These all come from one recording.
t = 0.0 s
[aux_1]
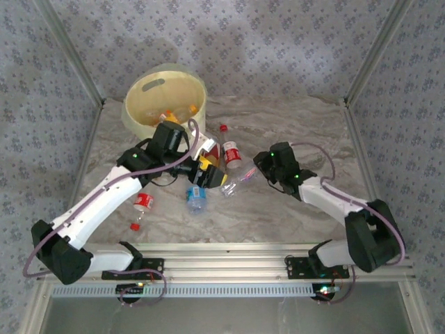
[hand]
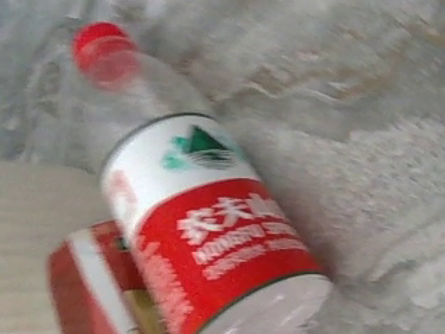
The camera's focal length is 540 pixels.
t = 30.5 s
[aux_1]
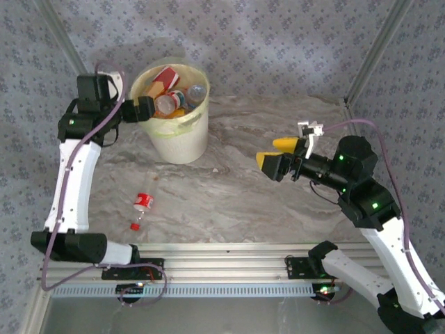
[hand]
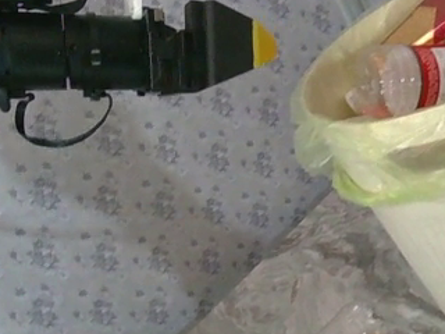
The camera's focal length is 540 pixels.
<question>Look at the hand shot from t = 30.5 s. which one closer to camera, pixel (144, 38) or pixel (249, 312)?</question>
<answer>Pixel (144, 38).</answer>
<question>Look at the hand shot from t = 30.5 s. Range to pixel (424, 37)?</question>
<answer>Approx. 49.4 centimetres.</answer>
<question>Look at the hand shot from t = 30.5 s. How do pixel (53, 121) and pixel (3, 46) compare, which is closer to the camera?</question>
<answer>Pixel (3, 46).</answer>
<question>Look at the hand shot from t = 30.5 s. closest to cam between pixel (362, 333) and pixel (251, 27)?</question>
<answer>Pixel (251, 27).</answer>
